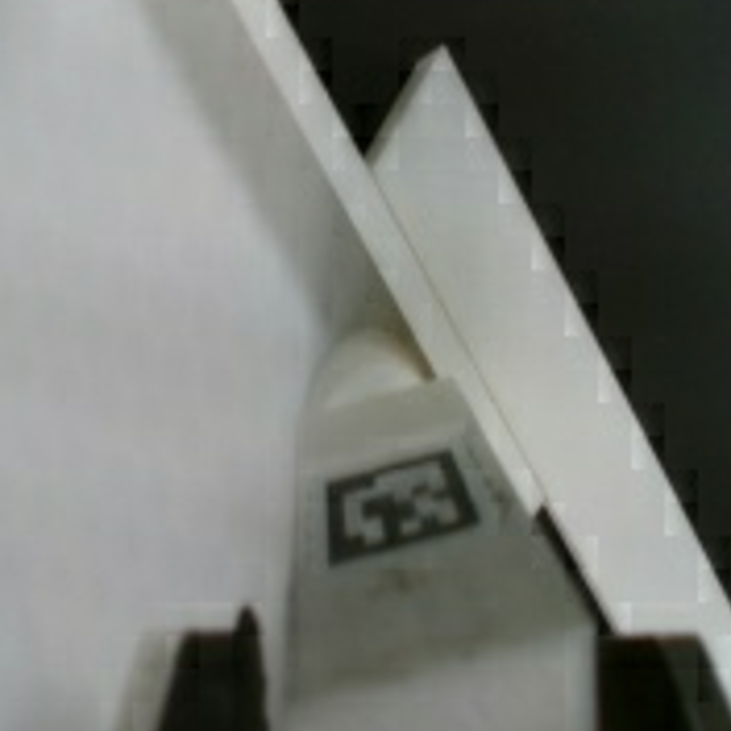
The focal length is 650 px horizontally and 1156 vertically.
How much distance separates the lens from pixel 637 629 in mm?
147

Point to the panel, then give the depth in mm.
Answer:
[68, 288], 153 mm

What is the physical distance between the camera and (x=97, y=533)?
160mm

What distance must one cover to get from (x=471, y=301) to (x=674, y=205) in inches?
2.61

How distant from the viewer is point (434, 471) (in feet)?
0.314

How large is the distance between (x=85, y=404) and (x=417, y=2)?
0.096 m

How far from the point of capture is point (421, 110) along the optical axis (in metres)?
0.131

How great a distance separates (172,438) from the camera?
0.523ft

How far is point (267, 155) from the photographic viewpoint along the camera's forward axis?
15.4 centimetres

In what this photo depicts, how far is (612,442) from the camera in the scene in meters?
0.142

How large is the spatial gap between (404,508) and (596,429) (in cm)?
6.8

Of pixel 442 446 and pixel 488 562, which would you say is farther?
pixel 442 446

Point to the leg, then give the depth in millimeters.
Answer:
[400,496], 93 millimeters

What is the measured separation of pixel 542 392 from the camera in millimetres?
140

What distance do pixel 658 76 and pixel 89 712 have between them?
16.7cm

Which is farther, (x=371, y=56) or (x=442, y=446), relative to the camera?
(x=371, y=56)

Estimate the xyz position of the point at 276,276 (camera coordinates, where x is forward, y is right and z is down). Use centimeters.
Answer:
(15.7, -2.1, -1.2)

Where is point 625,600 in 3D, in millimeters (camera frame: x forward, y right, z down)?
(146, 58, 29)

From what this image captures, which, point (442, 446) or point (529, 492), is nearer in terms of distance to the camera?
point (442, 446)
